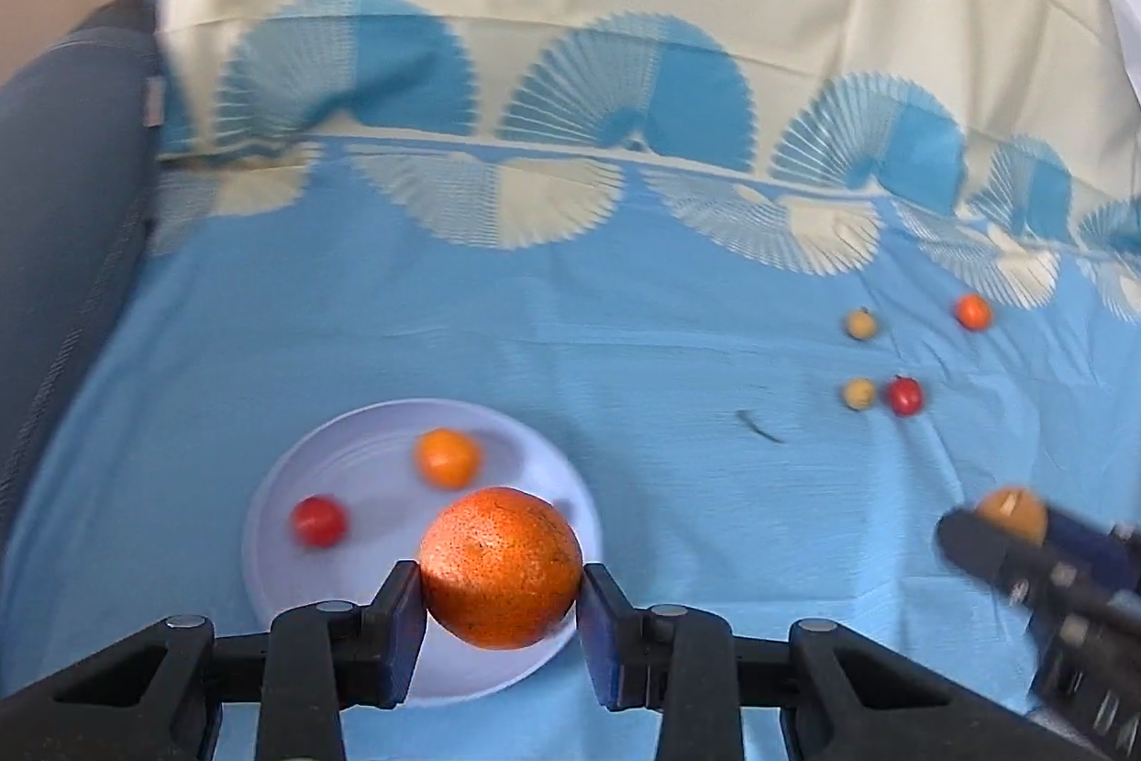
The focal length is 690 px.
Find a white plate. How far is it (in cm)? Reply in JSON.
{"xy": [378, 434], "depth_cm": 41.5}
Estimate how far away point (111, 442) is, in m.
0.402
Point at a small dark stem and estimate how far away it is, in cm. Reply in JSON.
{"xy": [756, 428], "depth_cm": 45.9}
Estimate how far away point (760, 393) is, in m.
0.480
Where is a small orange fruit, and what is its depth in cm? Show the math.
Position in the image: (447, 457)
Edges: (415, 458), (481, 458)
Apparent span = 481 − 415 = 66 px
Physical span ≈ 4.0 cm
Distance = focal length × physical span / apparent span = 690 × 4.0 / 66 = 41.8 cm
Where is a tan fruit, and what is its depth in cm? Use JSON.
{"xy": [859, 324], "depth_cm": 51.8}
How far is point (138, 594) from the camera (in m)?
0.341
